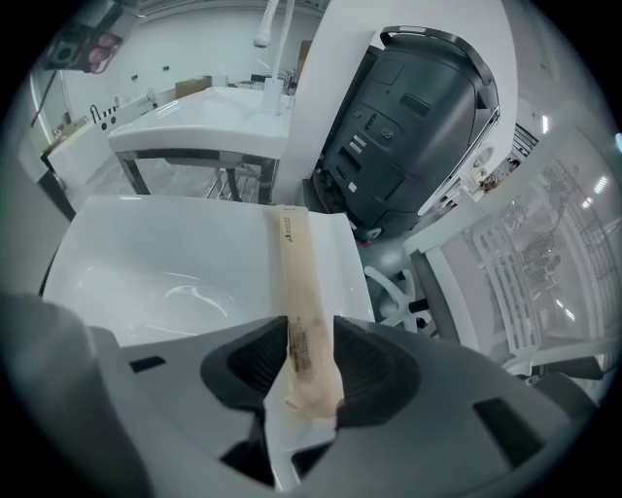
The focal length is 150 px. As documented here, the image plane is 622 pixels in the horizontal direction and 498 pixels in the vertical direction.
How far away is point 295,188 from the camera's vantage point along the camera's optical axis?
1087mm

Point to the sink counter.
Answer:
(145,218)

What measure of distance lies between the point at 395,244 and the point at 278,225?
1.002m

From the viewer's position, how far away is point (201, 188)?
976mm

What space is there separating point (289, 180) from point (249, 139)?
33.45 inches

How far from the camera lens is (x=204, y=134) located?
0.202m

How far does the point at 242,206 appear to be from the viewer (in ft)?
0.507

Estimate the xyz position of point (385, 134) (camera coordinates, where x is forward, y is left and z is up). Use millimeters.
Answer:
(472, -307, 458)

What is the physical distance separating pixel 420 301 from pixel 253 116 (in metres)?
0.844

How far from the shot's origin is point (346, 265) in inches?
6.20

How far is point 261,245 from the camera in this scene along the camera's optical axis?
0.141 meters

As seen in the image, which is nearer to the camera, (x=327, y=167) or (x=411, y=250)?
(x=411, y=250)

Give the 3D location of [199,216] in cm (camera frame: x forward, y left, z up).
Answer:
(13.2, 11.6, 3.3)

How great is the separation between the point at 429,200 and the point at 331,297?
91.4cm

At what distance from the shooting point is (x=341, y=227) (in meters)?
0.185

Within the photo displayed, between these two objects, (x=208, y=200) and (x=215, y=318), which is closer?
(x=215, y=318)

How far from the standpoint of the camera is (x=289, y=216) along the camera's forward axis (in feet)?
0.513

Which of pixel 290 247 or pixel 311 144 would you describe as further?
pixel 311 144
